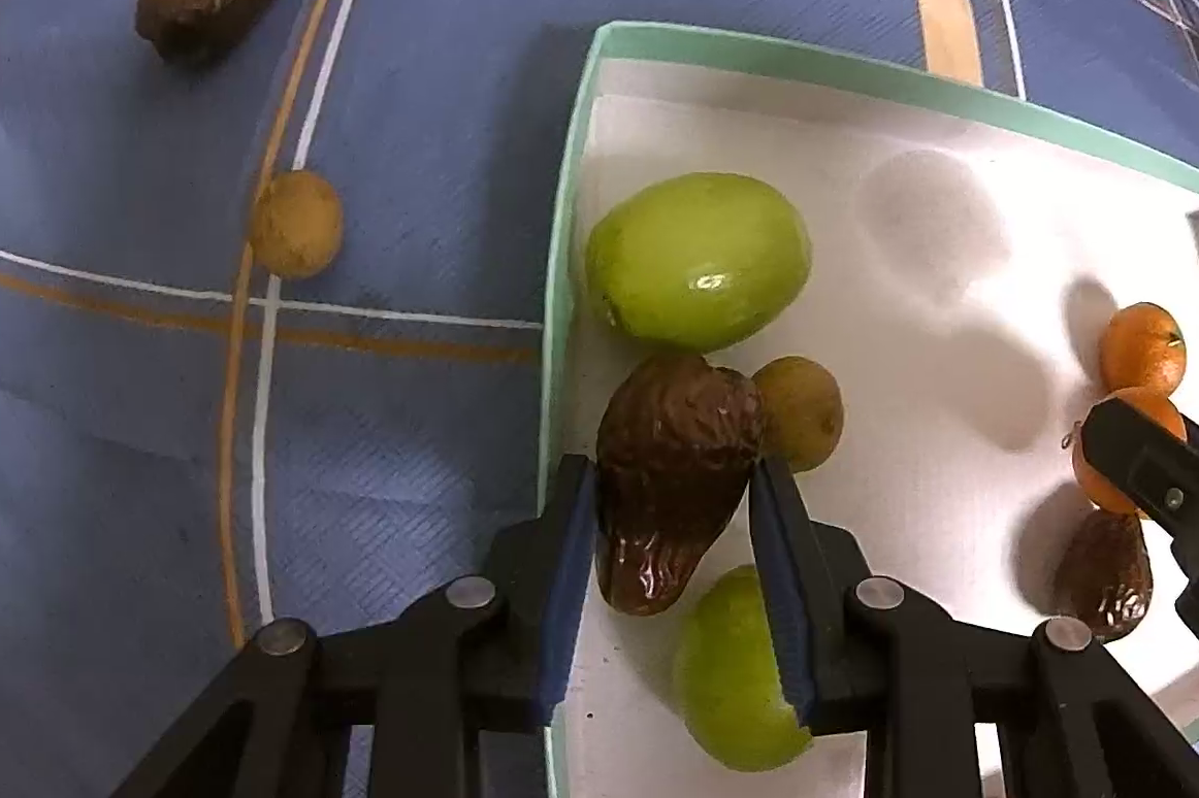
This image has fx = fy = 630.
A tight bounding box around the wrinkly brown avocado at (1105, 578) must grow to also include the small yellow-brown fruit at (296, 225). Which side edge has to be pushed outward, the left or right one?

left

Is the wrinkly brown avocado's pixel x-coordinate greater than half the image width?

yes

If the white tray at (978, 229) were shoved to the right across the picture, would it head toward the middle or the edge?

the edge

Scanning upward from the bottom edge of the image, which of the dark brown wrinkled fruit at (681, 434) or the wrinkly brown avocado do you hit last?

the dark brown wrinkled fruit

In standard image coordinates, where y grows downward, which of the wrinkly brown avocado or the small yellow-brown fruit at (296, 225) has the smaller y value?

the small yellow-brown fruit

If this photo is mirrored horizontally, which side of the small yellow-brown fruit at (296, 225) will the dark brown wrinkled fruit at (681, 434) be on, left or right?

left

